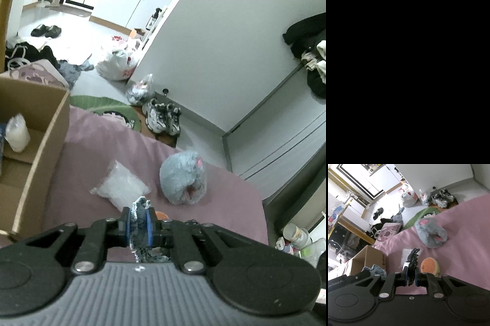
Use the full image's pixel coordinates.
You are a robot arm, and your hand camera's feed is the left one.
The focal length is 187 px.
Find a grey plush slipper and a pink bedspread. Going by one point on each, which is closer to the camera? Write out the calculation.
Grey plush slipper: at (182, 181), depth ≈ 28.3 cm
Pink bedspread: at (100, 143), depth ≈ 31.5 cm
Comparison: 28.3 < 31.5
Closer to the camera: grey plush slipper
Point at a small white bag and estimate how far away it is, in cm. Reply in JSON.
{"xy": [16, 134], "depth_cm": 21.1}
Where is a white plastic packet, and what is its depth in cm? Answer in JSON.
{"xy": [120, 188], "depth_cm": 27.6}
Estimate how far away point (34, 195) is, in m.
0.15
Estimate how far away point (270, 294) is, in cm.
3.7
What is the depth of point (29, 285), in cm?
4.3
